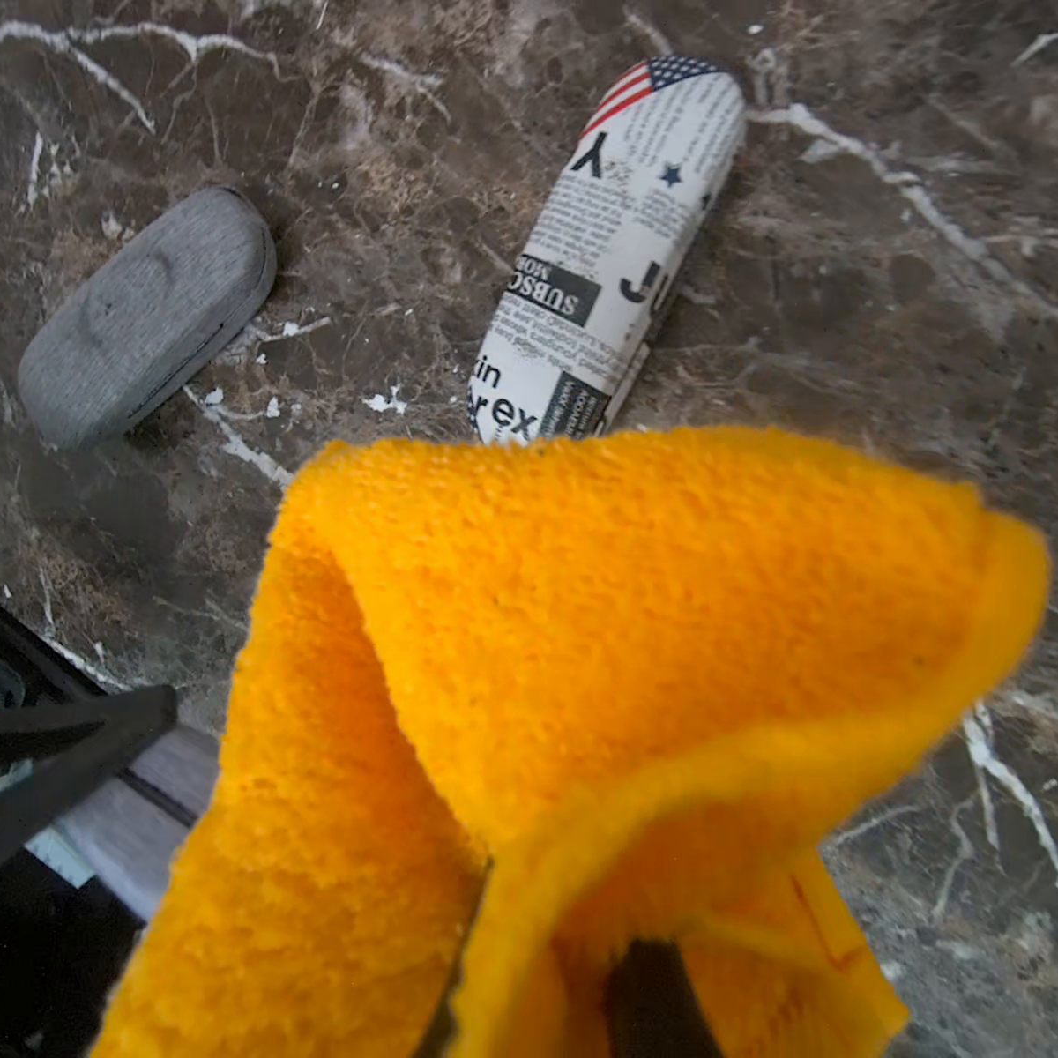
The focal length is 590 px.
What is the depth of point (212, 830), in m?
0.08
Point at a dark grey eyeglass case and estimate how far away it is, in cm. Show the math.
Location: (143, 324)
Opposite edges: (36, 423), (261, 216)
Apparent size = sqrt((261 - 36)^2 + (423 - 216)^2) = 306 px
Real size: about 16.1 cm
Distance from the camera = focal length * real size / apparent size = 590 * 16.1 / 306 = 31.0 cm
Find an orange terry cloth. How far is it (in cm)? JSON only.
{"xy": [596, 663], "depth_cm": 7.0}
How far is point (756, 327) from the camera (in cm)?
24.4
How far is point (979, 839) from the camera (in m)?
0.23
